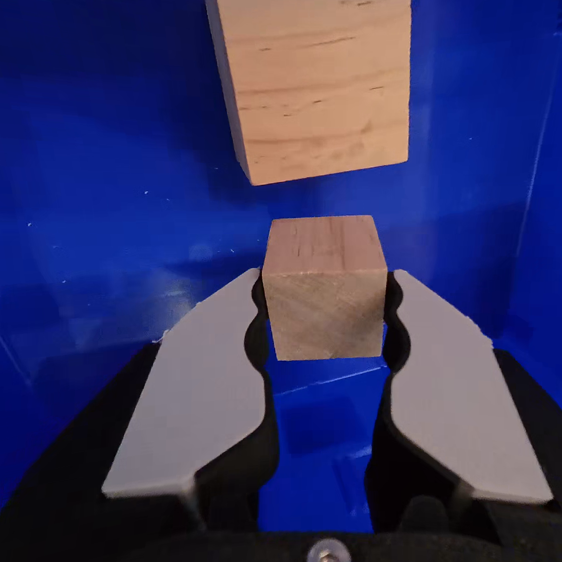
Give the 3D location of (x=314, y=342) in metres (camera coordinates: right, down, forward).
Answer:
(0.013, 0.022, 0.130)

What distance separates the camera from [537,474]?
57 millimetres

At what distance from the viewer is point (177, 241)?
0.17m

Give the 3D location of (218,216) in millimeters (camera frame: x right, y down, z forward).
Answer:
(-24, -27, 168)

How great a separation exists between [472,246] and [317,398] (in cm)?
12.1

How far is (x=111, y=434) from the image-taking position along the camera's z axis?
7.2 centimetres

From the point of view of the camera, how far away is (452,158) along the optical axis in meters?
0.17

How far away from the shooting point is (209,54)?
5.63 inches

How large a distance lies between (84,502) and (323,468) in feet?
0.44

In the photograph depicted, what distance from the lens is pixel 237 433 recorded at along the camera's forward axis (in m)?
0.07

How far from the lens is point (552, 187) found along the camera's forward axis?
176mm

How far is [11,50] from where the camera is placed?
135mm

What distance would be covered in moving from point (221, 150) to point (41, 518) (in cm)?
13.1

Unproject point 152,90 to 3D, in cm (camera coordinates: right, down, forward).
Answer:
(-4.3, -6.7, 14.5)

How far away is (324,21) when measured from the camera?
0.10 m

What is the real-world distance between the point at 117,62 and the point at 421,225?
0.465ft
